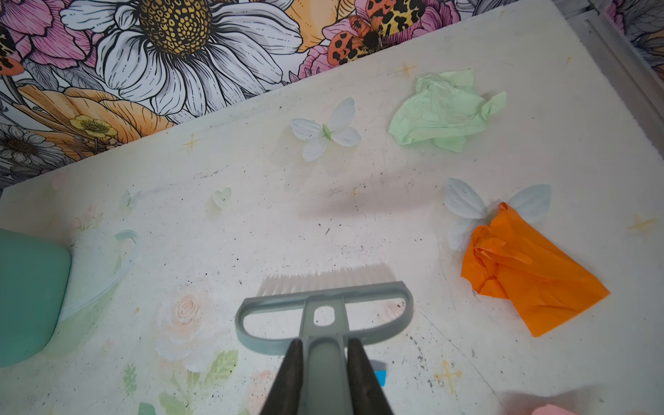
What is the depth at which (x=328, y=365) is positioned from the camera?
0.254ft

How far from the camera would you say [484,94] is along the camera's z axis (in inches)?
11.92

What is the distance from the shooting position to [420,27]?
1.206ft

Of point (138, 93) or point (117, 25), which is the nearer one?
point (117, 25)

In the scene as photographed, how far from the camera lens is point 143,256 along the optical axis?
0.371 metres

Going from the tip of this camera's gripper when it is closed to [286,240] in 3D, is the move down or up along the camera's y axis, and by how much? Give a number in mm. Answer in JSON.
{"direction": "up", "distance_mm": 24}

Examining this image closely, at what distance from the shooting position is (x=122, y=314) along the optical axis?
0.348m

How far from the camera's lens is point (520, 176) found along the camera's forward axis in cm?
26.2

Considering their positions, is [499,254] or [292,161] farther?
[292,161]

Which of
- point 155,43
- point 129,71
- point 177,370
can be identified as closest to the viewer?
point 177,370

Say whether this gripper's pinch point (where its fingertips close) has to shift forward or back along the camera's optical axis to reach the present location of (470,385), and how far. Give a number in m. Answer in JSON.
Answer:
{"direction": "forward", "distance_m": 0.126}

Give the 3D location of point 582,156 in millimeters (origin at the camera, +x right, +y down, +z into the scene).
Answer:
(279, -64, 252)

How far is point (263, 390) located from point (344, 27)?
1.550 feet

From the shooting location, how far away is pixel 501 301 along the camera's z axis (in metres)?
0.233

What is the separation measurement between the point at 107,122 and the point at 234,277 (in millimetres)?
396

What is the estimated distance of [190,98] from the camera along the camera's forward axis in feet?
1.371

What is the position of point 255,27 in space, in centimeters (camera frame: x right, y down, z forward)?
(-10.0, -25.6, 33.2)

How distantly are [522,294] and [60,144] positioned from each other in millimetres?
788

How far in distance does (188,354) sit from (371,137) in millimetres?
364

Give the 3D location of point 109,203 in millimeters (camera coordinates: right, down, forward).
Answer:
(-397, -28, 428)

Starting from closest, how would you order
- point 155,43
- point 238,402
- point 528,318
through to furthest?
point 528,318 < point 238,402 < point 155,43

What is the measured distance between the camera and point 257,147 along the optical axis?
37.5 cm

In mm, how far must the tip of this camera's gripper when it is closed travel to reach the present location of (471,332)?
209

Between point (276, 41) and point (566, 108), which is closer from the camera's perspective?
point (566, 108)

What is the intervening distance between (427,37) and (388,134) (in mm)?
165

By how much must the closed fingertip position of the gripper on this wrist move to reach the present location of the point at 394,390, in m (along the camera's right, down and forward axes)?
(0.071, 0.110, 0.140)

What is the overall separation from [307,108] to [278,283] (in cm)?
25.6
